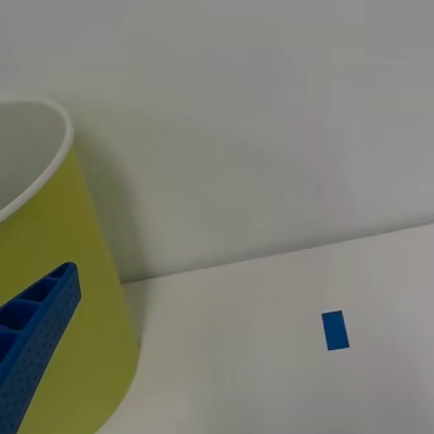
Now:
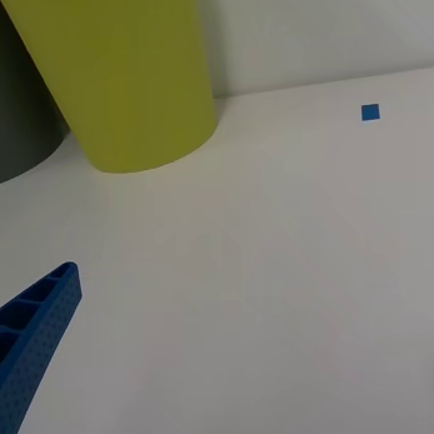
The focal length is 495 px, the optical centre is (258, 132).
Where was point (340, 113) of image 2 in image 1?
[297, 328]
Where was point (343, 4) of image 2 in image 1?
[288, 174]
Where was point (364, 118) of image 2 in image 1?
[329, 344]
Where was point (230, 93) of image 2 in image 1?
[151, 273]
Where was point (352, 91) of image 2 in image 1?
[304, 279]
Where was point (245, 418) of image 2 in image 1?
out of view
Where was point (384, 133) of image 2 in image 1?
[360, 382]
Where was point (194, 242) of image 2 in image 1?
out of view
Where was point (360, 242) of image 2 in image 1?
out of view
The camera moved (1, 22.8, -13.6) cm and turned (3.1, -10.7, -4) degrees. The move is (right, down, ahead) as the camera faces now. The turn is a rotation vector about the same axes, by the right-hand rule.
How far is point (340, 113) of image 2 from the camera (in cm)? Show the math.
Match in image 1: (297, 328)
Lens distortion: small
Without the rotation = (297, 328) rotated by (-3.1, 10.7, 4) degrees = (379, 372)
Parallax in y = 372 − 113 = 259 px
Pixels from centre = 372 − 132 = 240 px
Depth = (focal length × move down − pixels from centre × move ahead) / parallax = (495 × 22.8 − 240 × (-13.6)) / 259 = (11286 − (-3264)) / 259 = 14550 / 259 = 56.2 cm
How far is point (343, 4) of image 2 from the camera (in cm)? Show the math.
Match in image 1: (288, 174)
Lens distortion: small
Without the rotation = (288, 174) rotated by (-3.1, 10.7, 4) degrees = (379, 208)
Parallax in y = 208 − 4 = 204 px
Pixels from centre = 208 − 132 = 76 px
Depth = (focal length × move down − pixels from centre × move ahead) / parallax = (495 × 22.8 − 76 × (-13.6)) / 204 = (11286 − (-1033.6)) / 204 = 12319.6 / 204 = 60.4 cm
